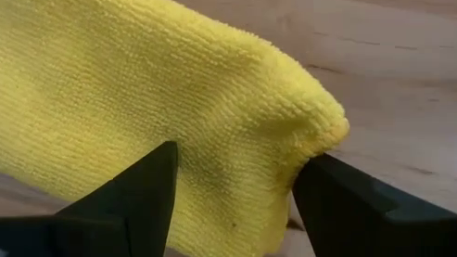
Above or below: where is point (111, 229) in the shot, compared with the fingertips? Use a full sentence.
In the shot, point (111, 229) is below the fingertips.
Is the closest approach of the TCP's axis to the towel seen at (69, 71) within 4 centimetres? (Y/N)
N
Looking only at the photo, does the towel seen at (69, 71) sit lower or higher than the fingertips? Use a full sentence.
In the photo, the towel seen at (69, 71) appears higher than the fingertips.
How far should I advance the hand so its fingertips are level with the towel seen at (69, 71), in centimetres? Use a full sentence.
Looking down the gripper's axis, the fingertips are behind the towel seen at (69, 71) by 1.3 centimetres.
